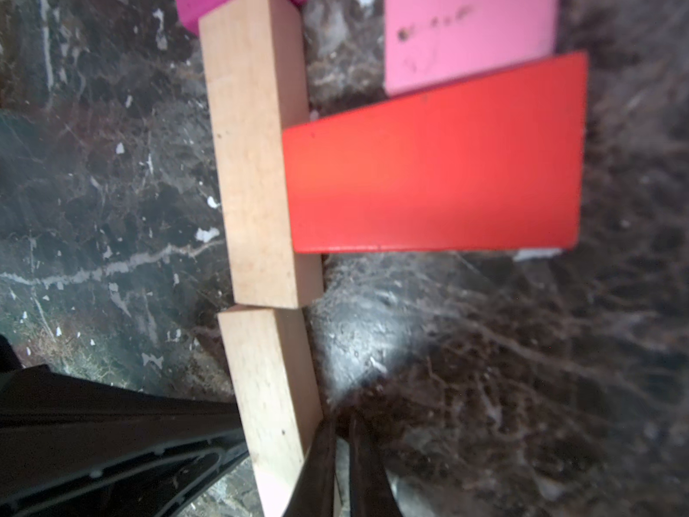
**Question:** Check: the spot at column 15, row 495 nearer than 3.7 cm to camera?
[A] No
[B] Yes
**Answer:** [A] No

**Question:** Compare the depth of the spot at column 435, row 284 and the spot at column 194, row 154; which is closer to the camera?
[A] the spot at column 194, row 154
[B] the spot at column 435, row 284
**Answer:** [B] the spot at column 435, row 284

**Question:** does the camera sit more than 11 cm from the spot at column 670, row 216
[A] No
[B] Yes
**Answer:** [A] No

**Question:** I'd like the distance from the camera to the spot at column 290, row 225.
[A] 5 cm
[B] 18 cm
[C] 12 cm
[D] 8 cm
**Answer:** [D] 8 cm

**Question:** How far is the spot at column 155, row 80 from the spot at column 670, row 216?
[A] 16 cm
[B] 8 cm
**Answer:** [A] 16 cm

